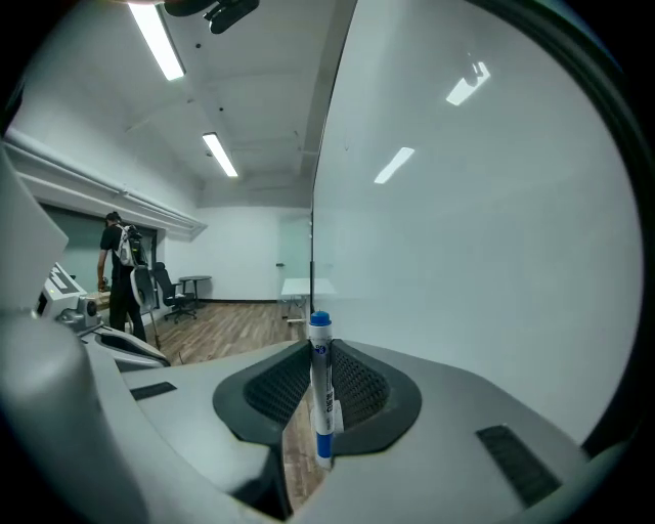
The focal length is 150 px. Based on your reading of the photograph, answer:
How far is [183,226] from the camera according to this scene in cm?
292.4

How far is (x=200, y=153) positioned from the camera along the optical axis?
2.310 meters

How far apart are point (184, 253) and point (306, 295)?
3682mm

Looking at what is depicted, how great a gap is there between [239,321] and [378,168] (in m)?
3.204

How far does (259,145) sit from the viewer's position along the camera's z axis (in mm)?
2608

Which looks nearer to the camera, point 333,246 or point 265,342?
point 333,246

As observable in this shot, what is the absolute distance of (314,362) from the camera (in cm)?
10.2

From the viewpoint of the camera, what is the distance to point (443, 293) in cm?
7.9

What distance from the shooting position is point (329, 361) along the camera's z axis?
0.102m

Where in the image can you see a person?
[117, 267]

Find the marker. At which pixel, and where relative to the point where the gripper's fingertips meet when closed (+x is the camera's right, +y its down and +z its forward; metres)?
[321, 395], offset (0.004, 0.054, -0.007)

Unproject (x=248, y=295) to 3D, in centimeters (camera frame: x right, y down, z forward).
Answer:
(-198.3, 86.6, 367.0)

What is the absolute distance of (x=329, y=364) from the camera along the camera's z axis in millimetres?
102

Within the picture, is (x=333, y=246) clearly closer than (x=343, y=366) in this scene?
No

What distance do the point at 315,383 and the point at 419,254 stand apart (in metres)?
0.125

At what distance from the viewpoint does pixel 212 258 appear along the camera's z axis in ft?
11.278

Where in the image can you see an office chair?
[165,288]

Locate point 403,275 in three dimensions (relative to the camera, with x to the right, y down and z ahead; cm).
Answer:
(6.5, 1.2, 11.9)

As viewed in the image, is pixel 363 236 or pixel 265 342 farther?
pixel 265 342

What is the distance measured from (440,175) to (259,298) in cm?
418.1
